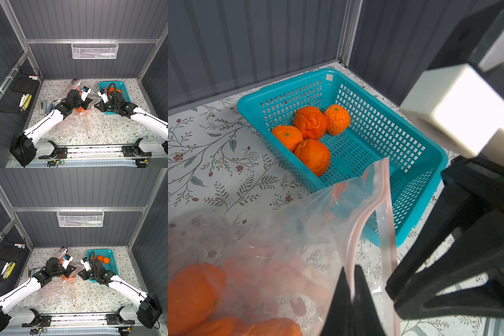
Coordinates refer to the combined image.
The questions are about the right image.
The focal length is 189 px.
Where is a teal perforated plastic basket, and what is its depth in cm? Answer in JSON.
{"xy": [285, 84], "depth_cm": 39.0}
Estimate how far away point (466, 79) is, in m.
0.064
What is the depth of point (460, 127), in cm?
6.8
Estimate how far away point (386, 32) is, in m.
0.627
